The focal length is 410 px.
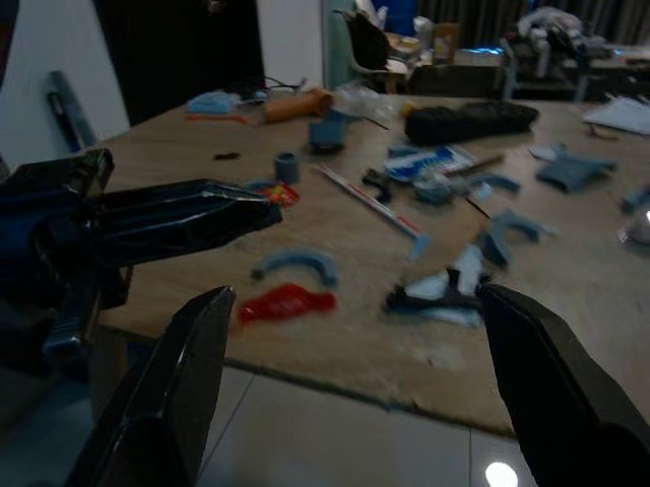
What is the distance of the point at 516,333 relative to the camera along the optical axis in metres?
0.079

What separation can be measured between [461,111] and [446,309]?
1.337 feet

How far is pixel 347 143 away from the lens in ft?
1.952

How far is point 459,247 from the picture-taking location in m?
0.338

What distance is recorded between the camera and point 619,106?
0.670 m

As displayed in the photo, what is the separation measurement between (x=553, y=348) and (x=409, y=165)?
42.3cm

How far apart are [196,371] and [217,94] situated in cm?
79.3

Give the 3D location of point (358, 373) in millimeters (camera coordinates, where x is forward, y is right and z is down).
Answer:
(229, 19, 77)

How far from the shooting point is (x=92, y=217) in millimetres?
161

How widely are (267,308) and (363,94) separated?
1.783ft

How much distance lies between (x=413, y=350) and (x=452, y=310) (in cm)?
4.4

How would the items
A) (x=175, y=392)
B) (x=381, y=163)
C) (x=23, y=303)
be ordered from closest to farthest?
(x=175, y=392) → (x=23, y=303) → (x=381, y=163)

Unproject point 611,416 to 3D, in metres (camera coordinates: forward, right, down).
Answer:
(0.065, 0.045, 0.029)

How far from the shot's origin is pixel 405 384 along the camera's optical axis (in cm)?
22.2

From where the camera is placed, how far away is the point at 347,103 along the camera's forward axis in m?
0.701

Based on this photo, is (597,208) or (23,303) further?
(597,208)

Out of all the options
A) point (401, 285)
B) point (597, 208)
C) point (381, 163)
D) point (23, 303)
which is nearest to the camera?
point (23, 303)

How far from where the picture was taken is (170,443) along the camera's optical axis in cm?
6.7

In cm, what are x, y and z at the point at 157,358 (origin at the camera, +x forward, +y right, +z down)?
(7.4, -3.0, 2.2)

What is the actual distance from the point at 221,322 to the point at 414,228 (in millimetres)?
294

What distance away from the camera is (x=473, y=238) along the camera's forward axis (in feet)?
1.144
